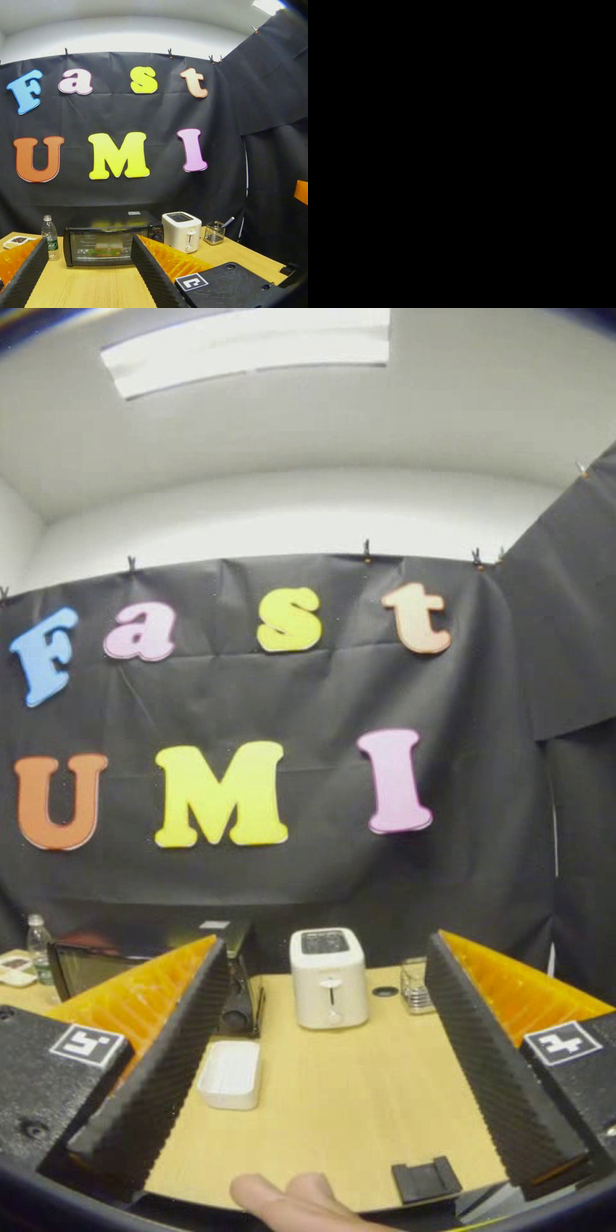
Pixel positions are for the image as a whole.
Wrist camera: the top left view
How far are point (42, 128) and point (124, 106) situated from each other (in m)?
0.512

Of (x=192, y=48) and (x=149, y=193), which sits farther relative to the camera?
(x=192, y=48)

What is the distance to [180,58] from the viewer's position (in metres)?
1.283

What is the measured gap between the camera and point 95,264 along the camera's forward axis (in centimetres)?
48.4

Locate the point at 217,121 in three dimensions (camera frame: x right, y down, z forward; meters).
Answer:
(0.451, -0.245, 1.178)

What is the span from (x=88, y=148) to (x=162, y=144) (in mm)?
429

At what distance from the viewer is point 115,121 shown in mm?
1026

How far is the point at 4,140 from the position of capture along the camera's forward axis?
77.8 centimetres

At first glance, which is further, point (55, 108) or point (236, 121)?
point (236, 121)

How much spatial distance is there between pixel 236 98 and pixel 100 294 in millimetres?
1486

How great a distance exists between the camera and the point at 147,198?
983 millimetres

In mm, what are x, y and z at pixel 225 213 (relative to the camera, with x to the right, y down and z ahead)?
(482, 403, 1043)

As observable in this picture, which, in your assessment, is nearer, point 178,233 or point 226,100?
point 178,233

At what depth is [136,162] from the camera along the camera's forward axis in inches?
39.93

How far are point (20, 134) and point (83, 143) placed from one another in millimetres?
386

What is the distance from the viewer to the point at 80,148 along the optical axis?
0.938 meters

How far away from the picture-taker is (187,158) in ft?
3.543
